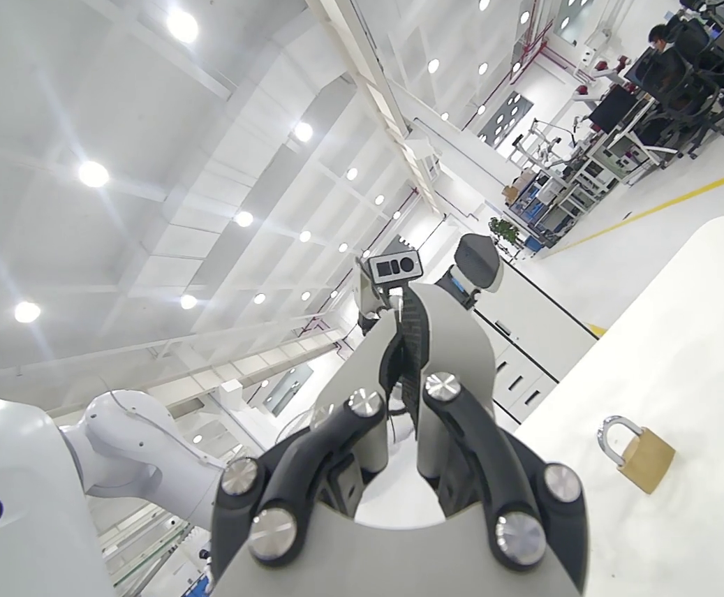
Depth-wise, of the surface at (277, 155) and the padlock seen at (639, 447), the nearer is the padlock seen at (639, 447).
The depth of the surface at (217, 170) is 3.29 metres.
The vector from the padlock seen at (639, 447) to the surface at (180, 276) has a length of 4.28 metres.
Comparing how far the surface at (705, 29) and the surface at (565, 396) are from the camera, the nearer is the surface at (565, 396).
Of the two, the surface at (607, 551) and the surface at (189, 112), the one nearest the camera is the surface at (607, 551).
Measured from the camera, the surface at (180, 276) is 3.86 metres away.
